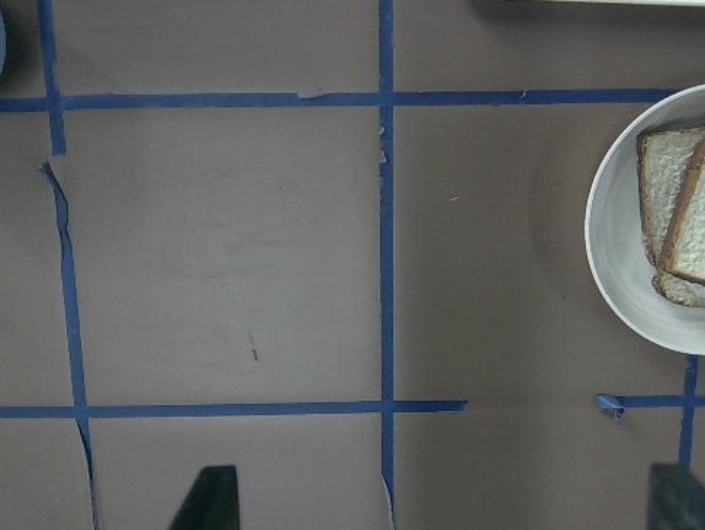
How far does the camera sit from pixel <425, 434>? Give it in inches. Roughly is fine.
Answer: 21 in or so.
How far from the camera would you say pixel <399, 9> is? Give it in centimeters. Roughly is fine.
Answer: Looks like 47 cm.
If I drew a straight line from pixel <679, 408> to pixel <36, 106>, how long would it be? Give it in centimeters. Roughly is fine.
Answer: Close to 54 cm.
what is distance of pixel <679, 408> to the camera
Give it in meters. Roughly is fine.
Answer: Maybe 0.53 m.
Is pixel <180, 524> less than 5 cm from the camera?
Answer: no
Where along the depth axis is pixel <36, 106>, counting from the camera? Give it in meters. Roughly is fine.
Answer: Roughly 0.49 m.
